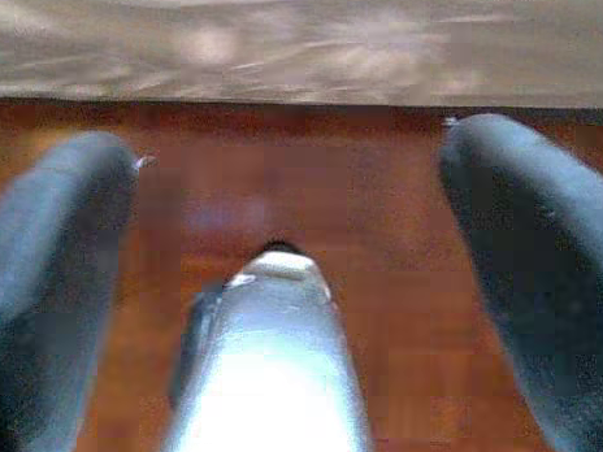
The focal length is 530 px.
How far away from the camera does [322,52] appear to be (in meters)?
0.396

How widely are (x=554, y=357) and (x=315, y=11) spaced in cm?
32.7

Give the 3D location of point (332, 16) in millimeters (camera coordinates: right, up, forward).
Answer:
(20, 148, 359)

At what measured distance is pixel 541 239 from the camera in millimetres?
74

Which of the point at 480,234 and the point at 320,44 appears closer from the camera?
the point at 480,234

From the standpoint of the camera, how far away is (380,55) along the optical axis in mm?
395

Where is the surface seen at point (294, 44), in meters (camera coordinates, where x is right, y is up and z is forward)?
(-0.007, 0.139, 0.389)

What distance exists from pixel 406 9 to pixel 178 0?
0.153 meters

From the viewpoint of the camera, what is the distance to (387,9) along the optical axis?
346mm

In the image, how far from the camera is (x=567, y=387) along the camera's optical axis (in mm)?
72

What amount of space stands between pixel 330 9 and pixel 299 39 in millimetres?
39

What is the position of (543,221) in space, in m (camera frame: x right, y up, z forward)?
(0.033, 0.001, 0.073)

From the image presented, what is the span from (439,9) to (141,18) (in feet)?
0.675

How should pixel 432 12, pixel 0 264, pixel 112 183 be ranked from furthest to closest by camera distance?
pixel 432 12
pixel 112 183
pixel 0 264

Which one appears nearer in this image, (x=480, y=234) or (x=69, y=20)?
(x=480, y=234)

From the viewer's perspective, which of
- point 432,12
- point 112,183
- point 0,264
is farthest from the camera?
point 432,12

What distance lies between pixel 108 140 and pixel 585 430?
0.278 ft

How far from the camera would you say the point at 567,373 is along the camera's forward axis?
0.236ft

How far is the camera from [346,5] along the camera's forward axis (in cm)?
34.6

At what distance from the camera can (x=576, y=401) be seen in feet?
0.233

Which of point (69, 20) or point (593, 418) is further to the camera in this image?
point (69, 20)

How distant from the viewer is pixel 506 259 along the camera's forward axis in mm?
82
